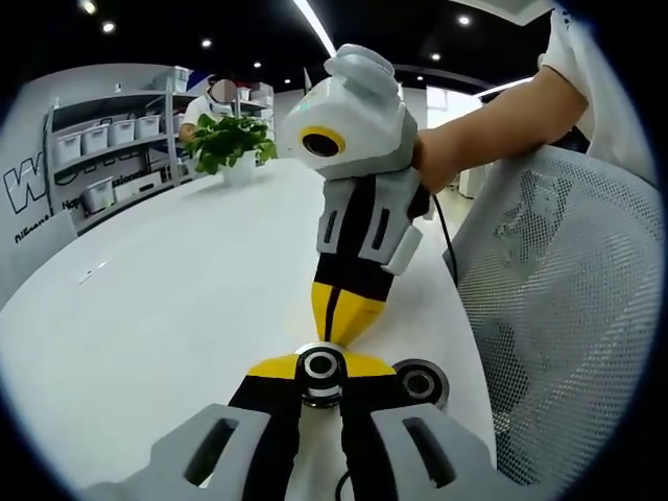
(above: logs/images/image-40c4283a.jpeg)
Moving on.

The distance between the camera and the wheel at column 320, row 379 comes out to 10.5 centimetres.
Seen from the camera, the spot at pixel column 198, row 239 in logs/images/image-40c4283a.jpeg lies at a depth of 33.2 centimetres.
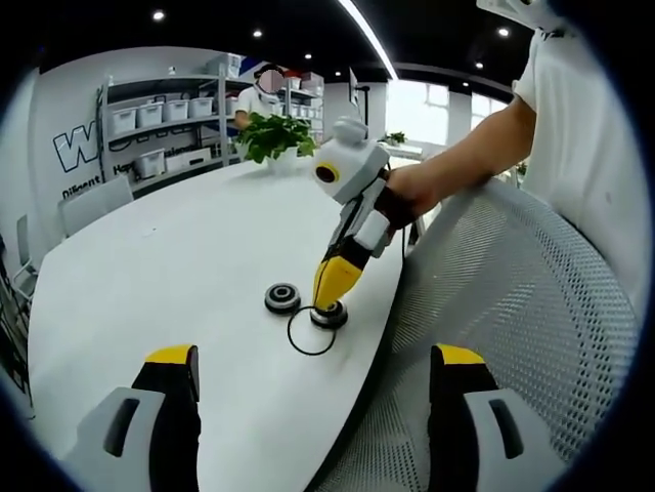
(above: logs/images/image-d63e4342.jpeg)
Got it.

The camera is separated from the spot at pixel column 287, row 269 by 32.9 centimetres.
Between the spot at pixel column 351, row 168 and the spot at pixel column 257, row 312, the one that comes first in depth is the spot at pixel column 351, row 168.
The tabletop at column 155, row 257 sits 34.6 centimetres from the camera.
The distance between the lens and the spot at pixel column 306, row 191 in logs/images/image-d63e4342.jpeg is 69.3 centimetres.
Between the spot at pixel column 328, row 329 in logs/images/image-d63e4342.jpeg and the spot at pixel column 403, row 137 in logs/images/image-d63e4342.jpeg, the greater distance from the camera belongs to the spot at pixel column 403, row 137 in logs/images/image-d63e4342.jpeg.
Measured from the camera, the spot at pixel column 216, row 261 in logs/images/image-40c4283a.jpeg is 26.6 centimetres away.
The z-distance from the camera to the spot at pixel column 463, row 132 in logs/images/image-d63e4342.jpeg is 391.0 centimetres.
